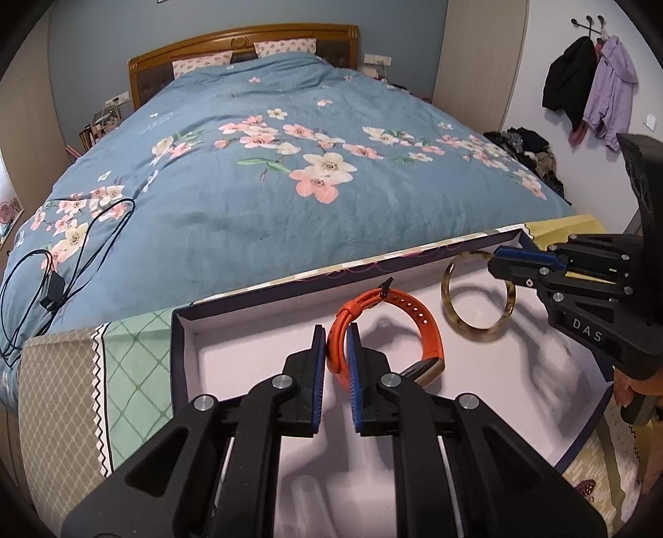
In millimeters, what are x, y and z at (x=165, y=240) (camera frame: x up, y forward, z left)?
(33, 274, 216)

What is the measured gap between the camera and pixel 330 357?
11.5 centimetres

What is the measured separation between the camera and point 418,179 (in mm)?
433

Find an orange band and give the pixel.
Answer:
(427, 331)

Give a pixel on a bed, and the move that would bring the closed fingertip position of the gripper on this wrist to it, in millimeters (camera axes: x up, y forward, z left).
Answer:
(269, 174), offset (173, 226, 96)

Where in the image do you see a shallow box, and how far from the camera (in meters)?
(182, 331), 0.129 meters

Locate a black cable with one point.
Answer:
[52, 290]

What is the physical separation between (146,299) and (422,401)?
29.6 centimetres

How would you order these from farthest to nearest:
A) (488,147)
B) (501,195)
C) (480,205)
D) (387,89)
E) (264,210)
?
(387,89), (488,147), (501,195), (480,205), (264,210)

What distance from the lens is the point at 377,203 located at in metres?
0.36

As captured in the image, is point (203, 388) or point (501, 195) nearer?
point (203, 388)

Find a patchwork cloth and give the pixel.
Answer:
(62, 373)

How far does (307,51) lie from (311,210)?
5.572ft

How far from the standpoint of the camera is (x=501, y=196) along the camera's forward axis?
17.77 inches

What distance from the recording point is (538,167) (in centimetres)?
105.2

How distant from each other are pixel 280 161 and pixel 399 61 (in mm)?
2183

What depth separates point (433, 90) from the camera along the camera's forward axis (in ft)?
6.43

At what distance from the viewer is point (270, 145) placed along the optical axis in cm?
42.6

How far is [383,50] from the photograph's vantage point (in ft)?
5.09

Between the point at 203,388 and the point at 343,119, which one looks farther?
the point at 343,119

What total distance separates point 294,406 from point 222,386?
8.5 centimetres

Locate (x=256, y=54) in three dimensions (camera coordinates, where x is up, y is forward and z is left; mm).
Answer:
(1479, 1253, 541)
